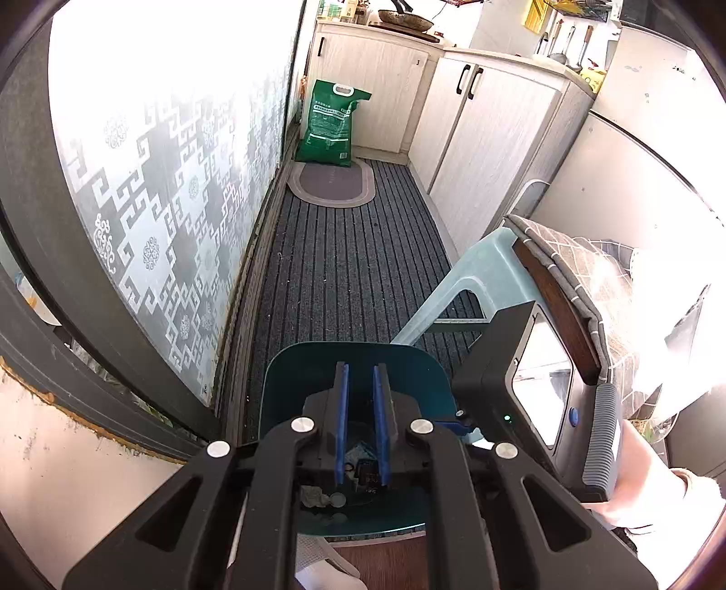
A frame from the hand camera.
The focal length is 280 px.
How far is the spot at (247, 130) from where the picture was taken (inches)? about 16.3 in
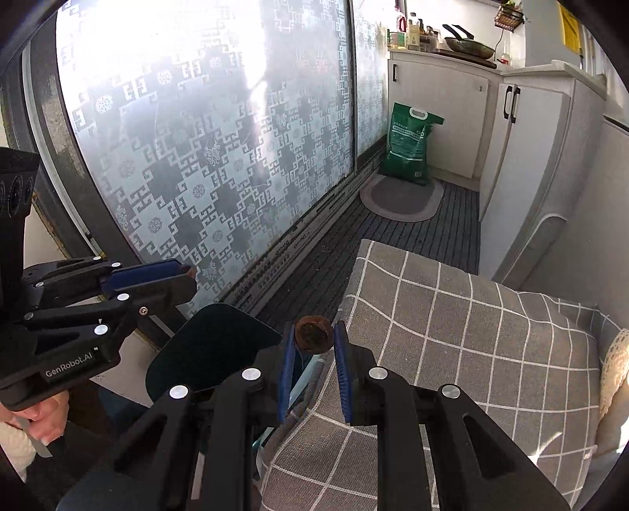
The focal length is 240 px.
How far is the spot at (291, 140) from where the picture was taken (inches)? about 23.3 in
